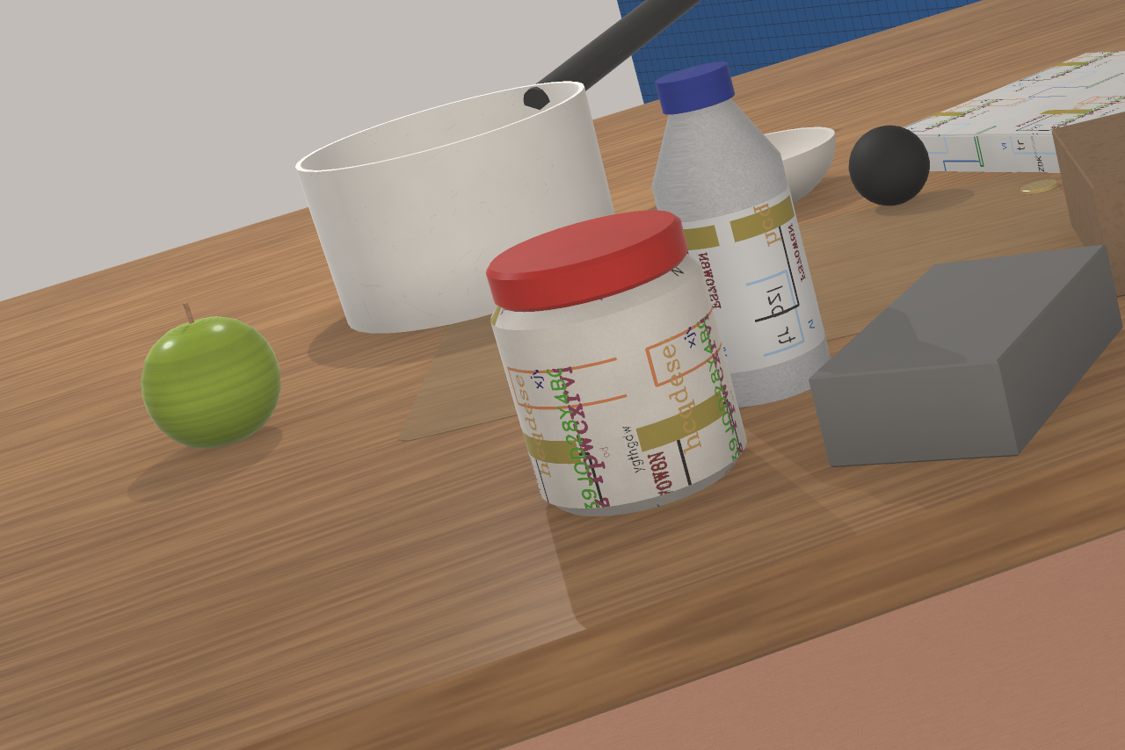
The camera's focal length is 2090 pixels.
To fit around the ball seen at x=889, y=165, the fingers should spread 4.2 cm.
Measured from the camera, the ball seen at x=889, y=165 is 109.7 cm away.
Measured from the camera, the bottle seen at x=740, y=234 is 83.3 cm away.
